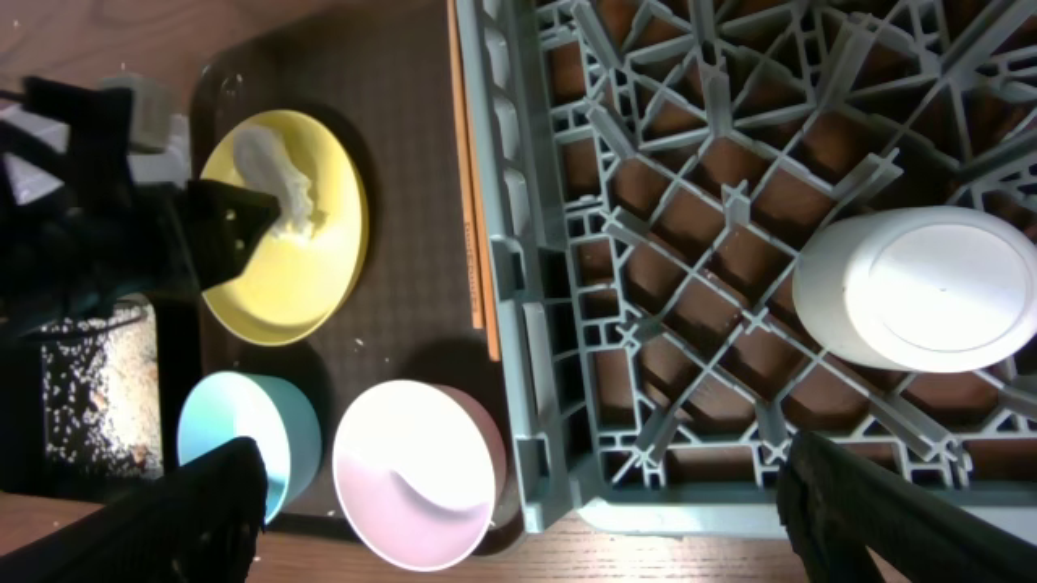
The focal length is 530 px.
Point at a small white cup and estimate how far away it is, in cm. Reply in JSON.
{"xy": [938, 292], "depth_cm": 17.6}
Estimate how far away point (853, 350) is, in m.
0.213
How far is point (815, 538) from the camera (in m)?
0.085
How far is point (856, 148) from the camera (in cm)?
27.0
